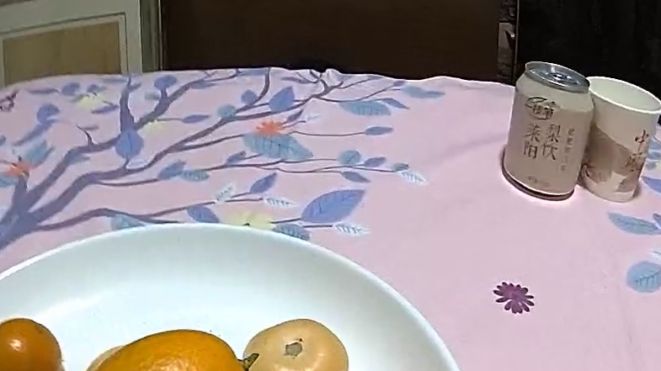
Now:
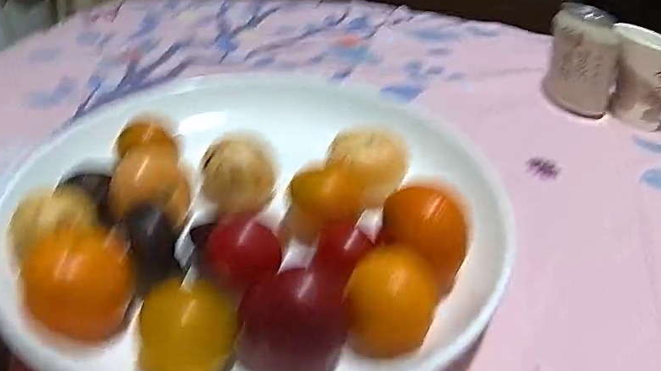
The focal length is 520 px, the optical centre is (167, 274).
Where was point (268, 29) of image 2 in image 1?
[177, 118]
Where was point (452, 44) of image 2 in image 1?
[392, 116]
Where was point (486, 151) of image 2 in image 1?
[444, 281]
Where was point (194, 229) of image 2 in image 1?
out of view
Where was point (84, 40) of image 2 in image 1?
out of view
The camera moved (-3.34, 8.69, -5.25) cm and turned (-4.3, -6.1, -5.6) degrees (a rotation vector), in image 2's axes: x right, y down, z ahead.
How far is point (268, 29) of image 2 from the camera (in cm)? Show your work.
Same point in image 1: (177, 118)
Lens distortion: too large to triangulate
Estimated depth ≈ 51.8 cm
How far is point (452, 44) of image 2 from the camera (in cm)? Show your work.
Same point in image 1: (392, 116)
Lens distortion: too large to triangulate
Estimated depth ≈ 44.3 cm
